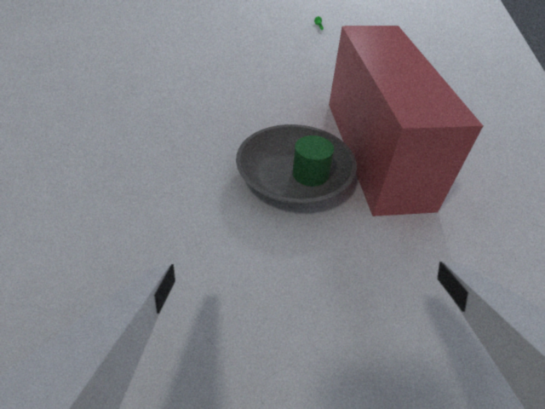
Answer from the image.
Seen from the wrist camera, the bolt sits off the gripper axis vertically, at 13.5 cm up.
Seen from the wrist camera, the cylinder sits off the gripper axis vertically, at 2.4 cm up.
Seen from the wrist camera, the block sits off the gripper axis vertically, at 5.3 cm up.
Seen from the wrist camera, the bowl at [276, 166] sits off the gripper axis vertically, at 1.3 cm up.
